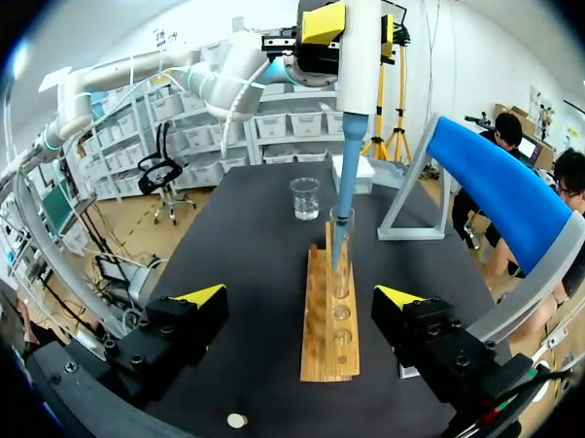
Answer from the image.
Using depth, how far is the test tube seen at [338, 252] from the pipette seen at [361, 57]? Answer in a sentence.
The real-world distance between the test tube seen at [338, 252] and the pipette seen at [361, 57] is approximately 6.3 inches.
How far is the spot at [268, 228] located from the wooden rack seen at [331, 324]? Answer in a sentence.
Between the spot at [268, 228] and the wooden rack seen at [331, 324], the distance is 12.1 inches.
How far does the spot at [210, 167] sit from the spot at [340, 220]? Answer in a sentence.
From the spot at [340, 220] to the spot at [210, 167] it is 83.9 inches.
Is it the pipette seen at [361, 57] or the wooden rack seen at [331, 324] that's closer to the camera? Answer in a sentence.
Between the pipette seen at [361, 57] and the wooden rack seen at [331, 324], the one closer to the camera is the pipette.
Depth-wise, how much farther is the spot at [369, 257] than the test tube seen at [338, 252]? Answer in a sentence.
In this image, the spot at [369, 257] is behind the test tube seen at [338, 252] by roughly 7.5 inches.
